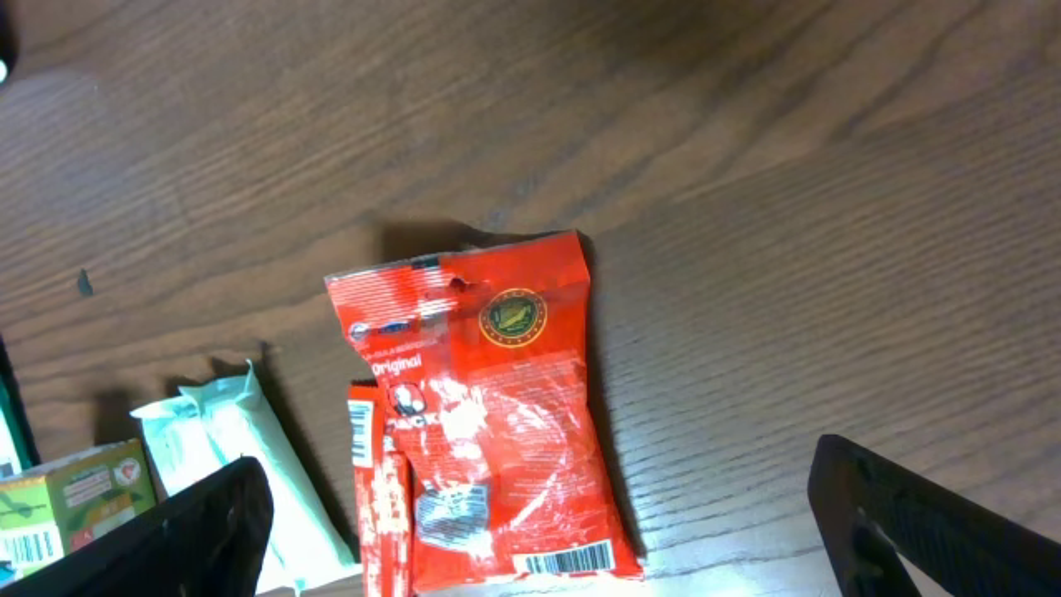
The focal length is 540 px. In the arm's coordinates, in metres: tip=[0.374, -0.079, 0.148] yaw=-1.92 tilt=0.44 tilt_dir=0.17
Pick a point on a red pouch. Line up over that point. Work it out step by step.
Red pouch: at (382, 465)
Spot straight below the gripper: (605, 356)
Offset right in the picture ≈ -0.109 m
Offset up in the picture ≈ -0.059 m
Picture right, in the arm's axes = (cos(yaw), sin(yaw)) = (cos(-1.92), sin(-1.92)) = (-0.342, -0.940)
Picture up, in the arm's axes = (-sin(yaw), cos(yaw)) = (0.940, -0.342)
Move = offset right · picture right + offset up · picture up = -0.109 · (-0.342, -0.940) + (-0.059) · (0.940, -0.342) = (-0.018, 0.123) m
New position = tip + move = (0.374, -0.079) + (-0.018, 0.123) = (0.356, 0.044) m
Length of the move = √((-0.018)² + 0.123²) = 0.124 m
Lined up before moving (within 0.02 m)? 0.124 ≥ 0.02, so no
